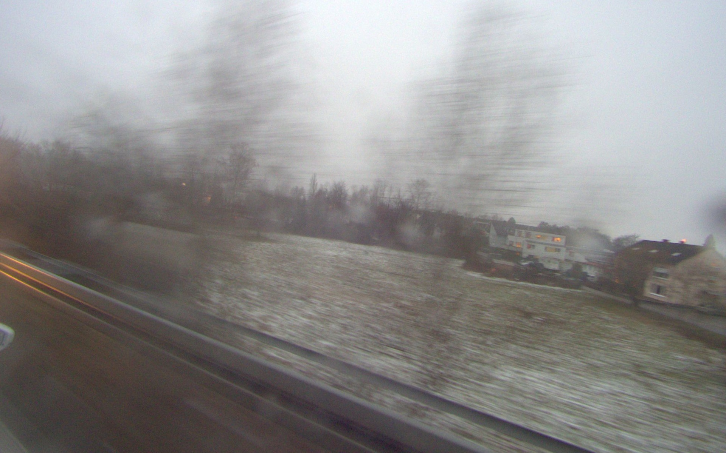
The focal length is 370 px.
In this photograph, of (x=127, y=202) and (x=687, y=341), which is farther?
(x=687, y=341)

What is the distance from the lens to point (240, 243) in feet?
28.4

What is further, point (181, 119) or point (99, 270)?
point (99, 270)

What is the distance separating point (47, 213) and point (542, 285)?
52.8 feet

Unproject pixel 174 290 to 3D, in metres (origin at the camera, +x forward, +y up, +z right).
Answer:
(12.02, -1.67, -6.14)

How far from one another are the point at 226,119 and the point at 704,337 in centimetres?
5241

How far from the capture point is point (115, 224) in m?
10.1

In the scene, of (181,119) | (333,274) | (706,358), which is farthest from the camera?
(706,358)

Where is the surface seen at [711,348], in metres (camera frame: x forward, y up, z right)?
(35.12, -10.16, 32.65)

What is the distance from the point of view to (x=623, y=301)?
56.2m

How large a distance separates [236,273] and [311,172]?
3.11 metres

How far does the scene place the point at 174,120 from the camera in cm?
844

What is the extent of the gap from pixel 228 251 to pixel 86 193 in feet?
19.0

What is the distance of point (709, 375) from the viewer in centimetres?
2651

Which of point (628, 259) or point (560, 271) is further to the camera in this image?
point (628, 259)

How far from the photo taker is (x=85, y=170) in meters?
10.3

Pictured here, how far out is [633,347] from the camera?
31.0 m

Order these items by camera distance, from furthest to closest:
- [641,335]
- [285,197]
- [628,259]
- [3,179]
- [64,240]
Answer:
[628,259] > [641,335] > [3,179] > [64,240] > [285,197]

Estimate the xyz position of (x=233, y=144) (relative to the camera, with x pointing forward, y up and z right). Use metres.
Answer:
(8.52, 2.04, -3.00)

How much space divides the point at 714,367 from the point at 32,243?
4304 cm

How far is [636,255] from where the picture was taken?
53.2 meters

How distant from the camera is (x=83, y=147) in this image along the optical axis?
1150 centimetres

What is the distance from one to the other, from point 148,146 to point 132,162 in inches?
67.1
